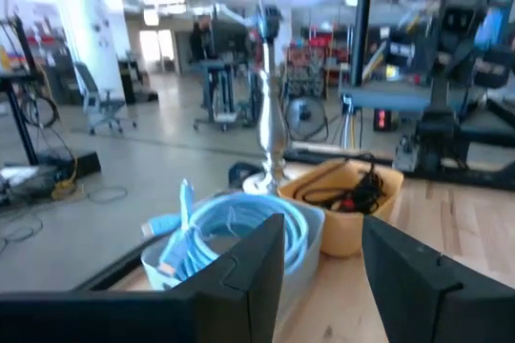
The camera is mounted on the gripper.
Question: How far are the tips of the gripper jaws from the yellow bin at (342,232)?
A) 149.4 cm
B) 31.9 cm
C) 14.8 cm
D) 69.1 cm
Answer: B)

